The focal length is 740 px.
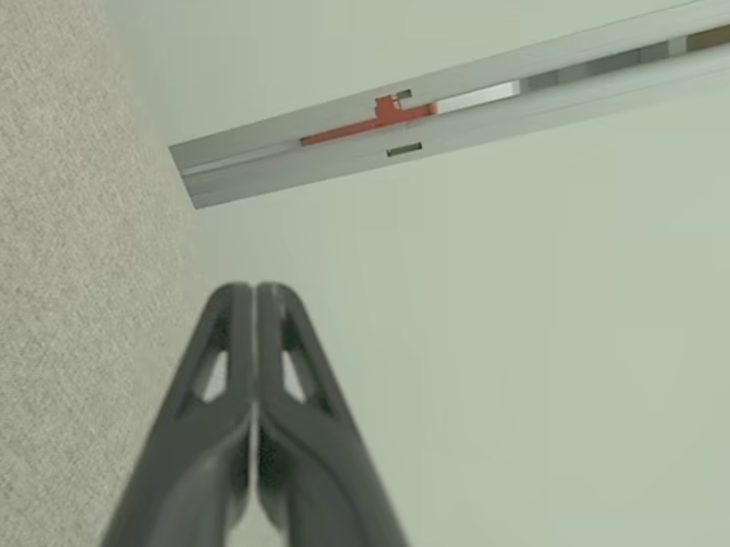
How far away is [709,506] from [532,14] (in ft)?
2.31

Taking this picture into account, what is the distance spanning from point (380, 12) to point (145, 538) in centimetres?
67.0

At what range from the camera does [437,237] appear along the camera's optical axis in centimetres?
80.5

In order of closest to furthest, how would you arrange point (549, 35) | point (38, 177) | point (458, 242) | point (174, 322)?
point (38, 177) → point (174, 322) → point (549, 35) → point (458, 242)

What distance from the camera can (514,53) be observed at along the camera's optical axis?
702 mm

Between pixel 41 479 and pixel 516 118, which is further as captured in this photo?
pixel 516 118

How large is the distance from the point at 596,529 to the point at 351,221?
0.59 m

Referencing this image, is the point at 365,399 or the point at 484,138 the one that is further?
the point at 365,399

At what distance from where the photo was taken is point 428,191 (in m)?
0.77

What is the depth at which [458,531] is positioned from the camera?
3.531 feet

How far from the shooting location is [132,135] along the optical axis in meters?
0.37

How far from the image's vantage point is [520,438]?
97.1 centimetres

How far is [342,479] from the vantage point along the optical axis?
2.86 inches

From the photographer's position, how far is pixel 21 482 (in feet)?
0.72

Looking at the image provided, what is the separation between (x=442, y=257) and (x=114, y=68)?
50.7 centimetres

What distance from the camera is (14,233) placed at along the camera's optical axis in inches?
9.44

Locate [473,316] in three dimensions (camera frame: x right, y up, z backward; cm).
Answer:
(12.2, -4.8, -86.3)

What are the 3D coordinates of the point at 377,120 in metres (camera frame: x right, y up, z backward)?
(0.013, 0.152, -0.737)

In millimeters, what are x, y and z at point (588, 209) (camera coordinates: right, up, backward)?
(223, 65, -788)

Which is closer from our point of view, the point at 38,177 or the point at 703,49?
the point at 38,177

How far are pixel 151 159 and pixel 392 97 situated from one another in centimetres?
37.9

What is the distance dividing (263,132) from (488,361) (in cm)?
38.1

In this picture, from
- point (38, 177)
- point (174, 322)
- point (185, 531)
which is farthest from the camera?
point (174, 322)
